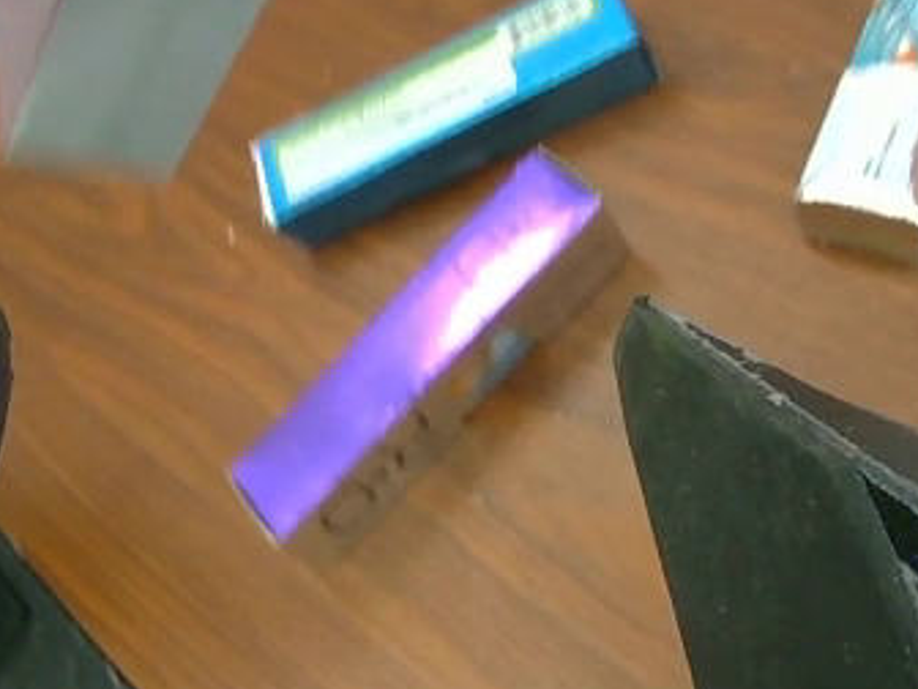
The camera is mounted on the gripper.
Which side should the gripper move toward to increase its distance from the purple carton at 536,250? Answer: left
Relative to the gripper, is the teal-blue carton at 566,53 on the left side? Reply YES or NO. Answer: NO.
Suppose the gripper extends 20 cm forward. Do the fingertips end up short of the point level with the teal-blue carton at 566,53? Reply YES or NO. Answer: YES.
